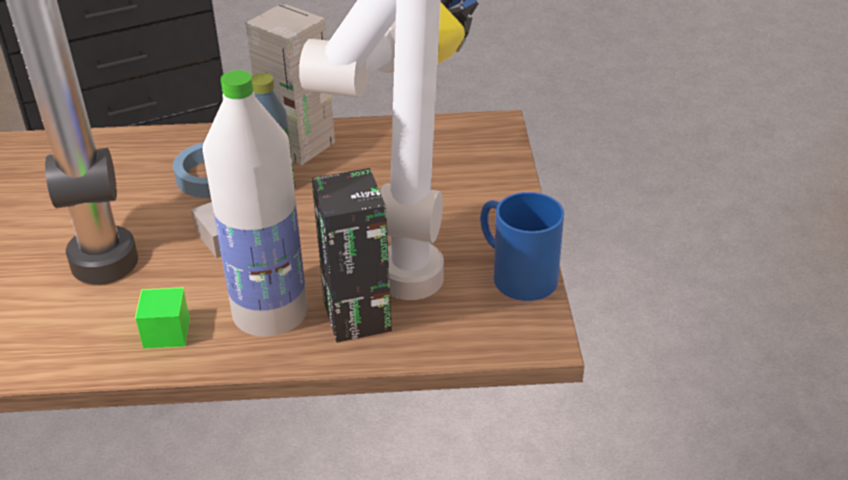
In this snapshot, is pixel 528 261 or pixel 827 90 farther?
pixel 827 90

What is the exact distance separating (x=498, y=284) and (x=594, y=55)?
2327 mm

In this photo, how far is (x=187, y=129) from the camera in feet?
5.016

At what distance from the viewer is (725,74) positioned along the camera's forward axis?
331.7cm

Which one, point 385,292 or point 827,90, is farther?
point 827,90

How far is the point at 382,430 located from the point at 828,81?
1949 millimetres

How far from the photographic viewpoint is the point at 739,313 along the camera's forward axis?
2.459 meters

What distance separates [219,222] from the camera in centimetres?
110.7

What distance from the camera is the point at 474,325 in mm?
1199

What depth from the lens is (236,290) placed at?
45.58 inches

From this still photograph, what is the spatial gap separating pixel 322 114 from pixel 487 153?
237 millimetres

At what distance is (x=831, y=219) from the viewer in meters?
2.732

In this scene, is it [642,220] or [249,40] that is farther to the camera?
[642,220]

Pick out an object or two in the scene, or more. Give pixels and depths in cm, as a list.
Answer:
- bottle (255, 212): 107.9 cm

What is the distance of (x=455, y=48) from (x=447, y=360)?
387 mm

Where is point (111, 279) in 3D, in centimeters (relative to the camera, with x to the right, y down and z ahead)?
(-37.6, 4.8, 125.9)

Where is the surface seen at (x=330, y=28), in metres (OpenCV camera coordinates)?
(-0.322, -0.727, 3.596)

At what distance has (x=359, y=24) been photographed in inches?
44.03
